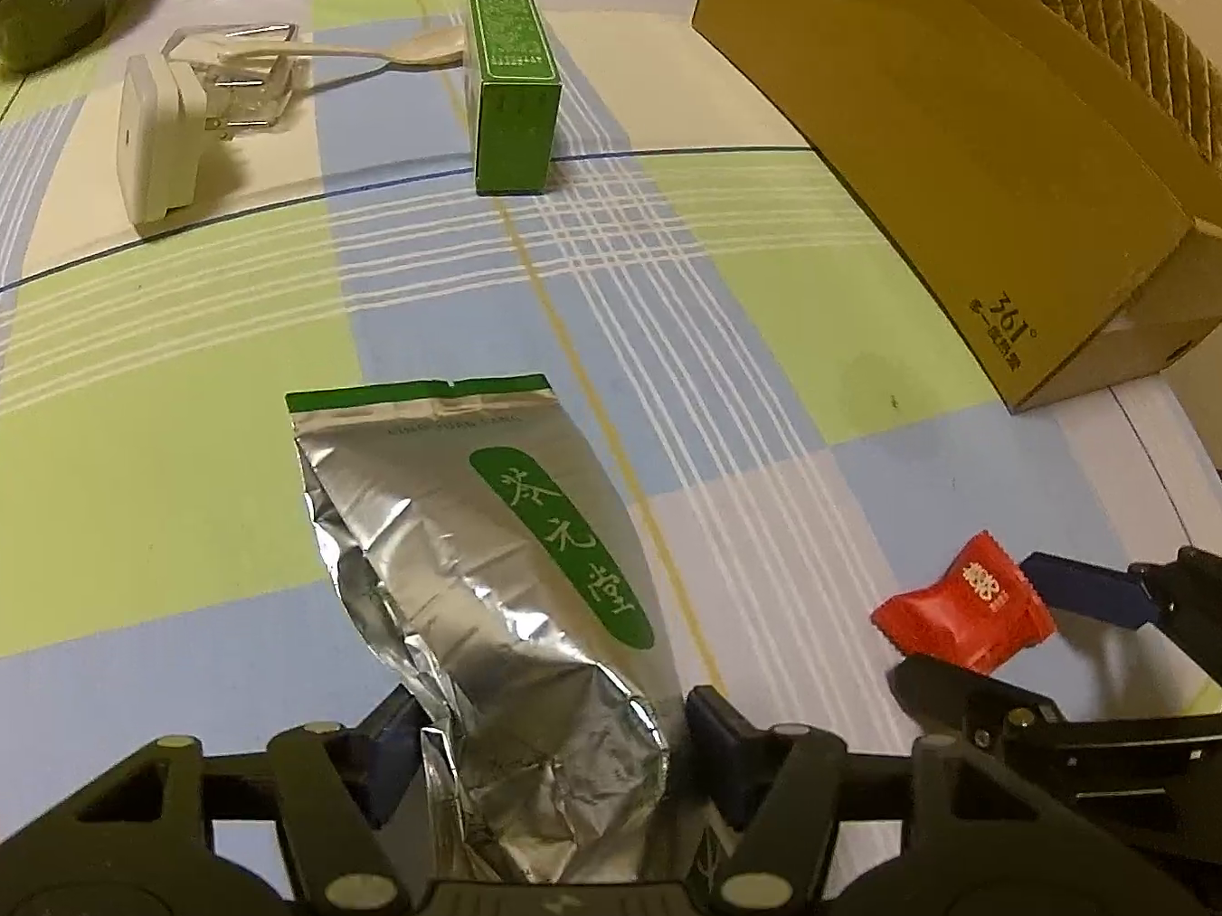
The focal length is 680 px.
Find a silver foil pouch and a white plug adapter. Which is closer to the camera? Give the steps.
Silver foil pouch: pixel (501, 593), depth ≈ 13.0 cm
White plug adapter: pixel (156, 142), depth ≈ 19.0 cm
Compare the depths: 13.0 < 19.0
Answer: silver foil pouch
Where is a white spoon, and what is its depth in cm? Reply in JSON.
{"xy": [400, 53], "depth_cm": 28.7}
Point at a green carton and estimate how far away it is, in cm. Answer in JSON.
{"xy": [514, 96], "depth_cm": 21.3}
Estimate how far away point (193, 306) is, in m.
0.214
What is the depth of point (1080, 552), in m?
0.226
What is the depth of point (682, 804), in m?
0.125
